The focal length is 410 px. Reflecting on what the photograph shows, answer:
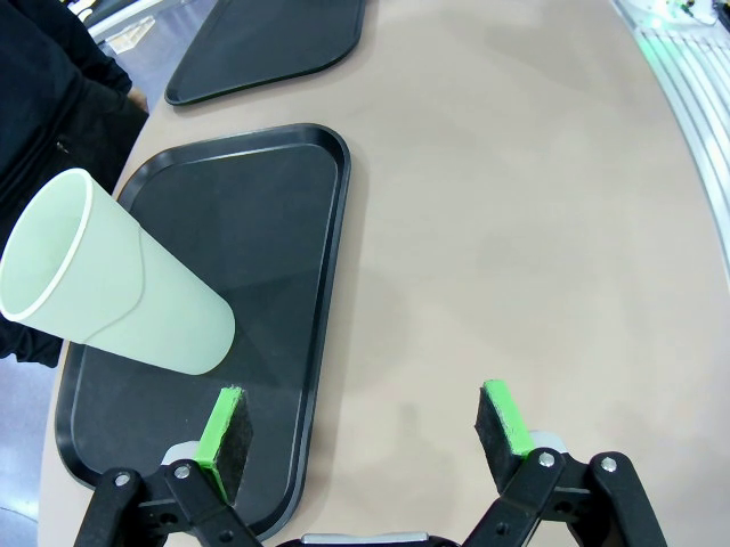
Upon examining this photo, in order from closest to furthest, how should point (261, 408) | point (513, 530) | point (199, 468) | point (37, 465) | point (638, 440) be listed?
point (513, 530), point (199, 468), point (638, 440), point (261, 408), point (37, 465)

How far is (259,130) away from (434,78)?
0.568 feet

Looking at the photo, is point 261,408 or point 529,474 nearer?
point 529,474

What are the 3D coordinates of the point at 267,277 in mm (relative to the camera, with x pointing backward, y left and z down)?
(-308, 74, -2)

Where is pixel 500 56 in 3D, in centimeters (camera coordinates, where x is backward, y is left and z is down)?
(-35.0, -13.3, -22.0)

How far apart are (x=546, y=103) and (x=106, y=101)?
0.565m

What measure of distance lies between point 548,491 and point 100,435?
355 mm

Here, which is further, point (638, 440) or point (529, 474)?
point (638, 440)

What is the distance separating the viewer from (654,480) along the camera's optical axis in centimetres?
18.4

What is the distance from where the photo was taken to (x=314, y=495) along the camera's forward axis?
9.31 inches

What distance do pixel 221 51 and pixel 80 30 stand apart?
25.9 cm

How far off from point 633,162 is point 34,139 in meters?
0.619

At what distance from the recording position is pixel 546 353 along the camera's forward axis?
0.776 ft

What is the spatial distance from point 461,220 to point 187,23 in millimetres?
3231

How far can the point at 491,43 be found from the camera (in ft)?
1.186

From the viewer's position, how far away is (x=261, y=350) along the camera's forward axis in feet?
0.934

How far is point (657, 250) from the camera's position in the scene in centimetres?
24.0

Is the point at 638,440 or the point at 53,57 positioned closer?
the point at 638,440

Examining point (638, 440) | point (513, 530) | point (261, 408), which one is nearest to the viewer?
point (513, 530)

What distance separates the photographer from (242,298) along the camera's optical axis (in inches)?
12.05

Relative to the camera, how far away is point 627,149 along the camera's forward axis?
277 mm

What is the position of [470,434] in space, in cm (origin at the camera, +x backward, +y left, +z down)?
(-22.9, -6.3, 9.2)

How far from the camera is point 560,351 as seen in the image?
0.235m
